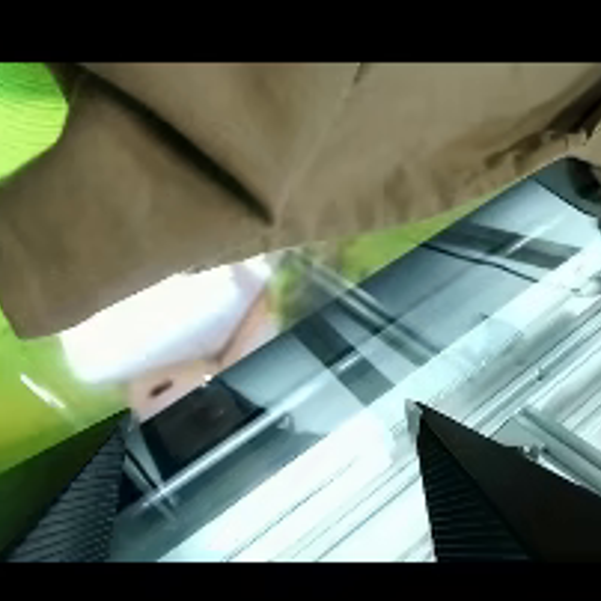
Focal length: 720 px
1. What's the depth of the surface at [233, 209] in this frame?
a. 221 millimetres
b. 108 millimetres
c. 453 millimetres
a
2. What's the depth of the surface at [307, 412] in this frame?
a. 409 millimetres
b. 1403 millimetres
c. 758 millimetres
a
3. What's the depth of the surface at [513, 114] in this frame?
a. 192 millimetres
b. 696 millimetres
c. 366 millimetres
c
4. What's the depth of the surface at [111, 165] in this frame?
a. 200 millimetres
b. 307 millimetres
a
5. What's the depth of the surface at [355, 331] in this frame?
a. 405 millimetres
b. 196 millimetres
a
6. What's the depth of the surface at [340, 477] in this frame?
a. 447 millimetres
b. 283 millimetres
a
